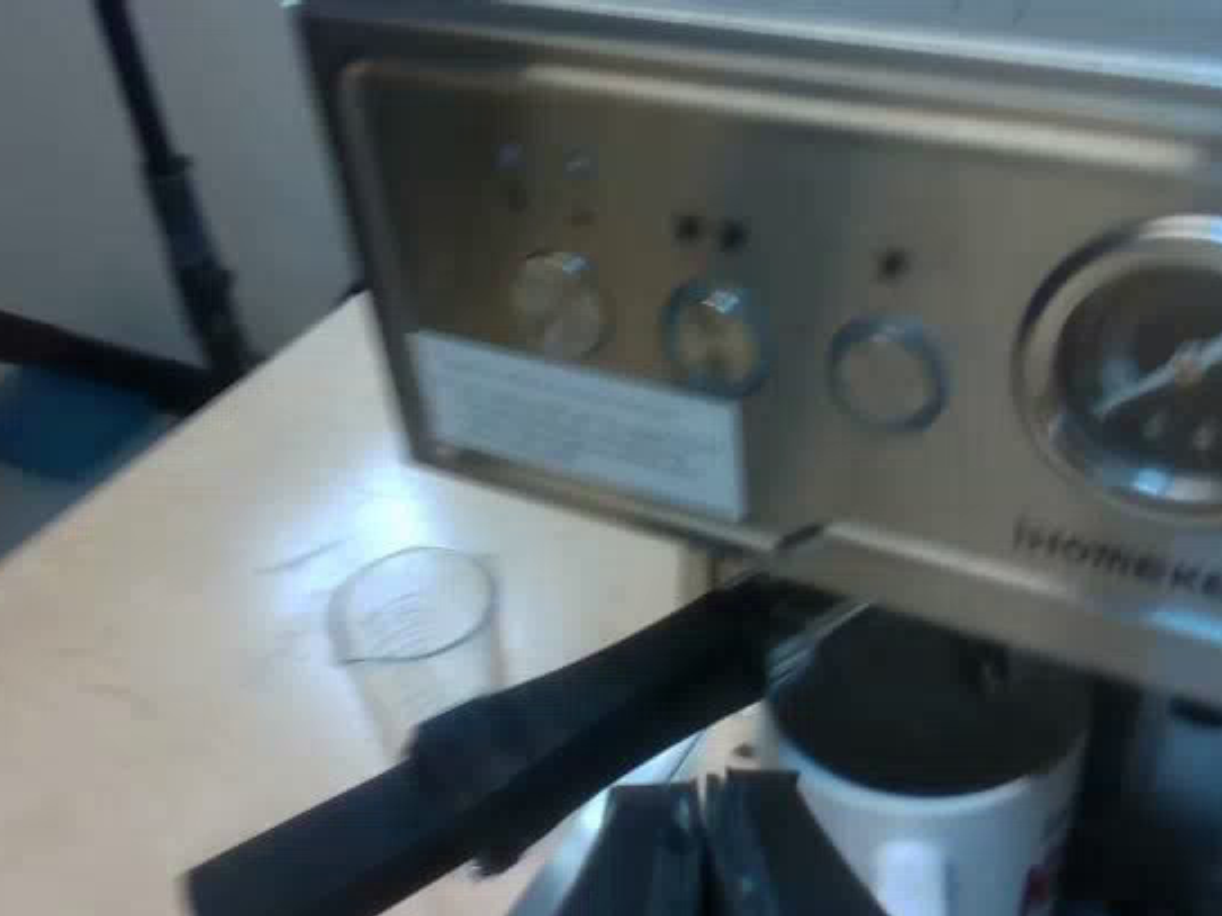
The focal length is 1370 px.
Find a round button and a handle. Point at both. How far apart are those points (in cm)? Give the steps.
Round button: pixel (887, 381), depth: about 21.5 cm
Handle: pixel (493, 770), depth: about 25.8 cm
Difference in the image plane: about 9.6 cm
Depth difference = 25.8 - 21.5 = 4.3 cm
Total distance = sqrt(difference in the image plane^2 + depth difference^2) = sqrt(9.6^2 + 4.3^2) = 10.5 cm
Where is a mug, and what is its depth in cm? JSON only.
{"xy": [937, 777], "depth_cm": 31.0}
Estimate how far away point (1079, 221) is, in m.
0.18
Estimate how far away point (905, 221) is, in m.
0.20
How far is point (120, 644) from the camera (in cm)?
58.5
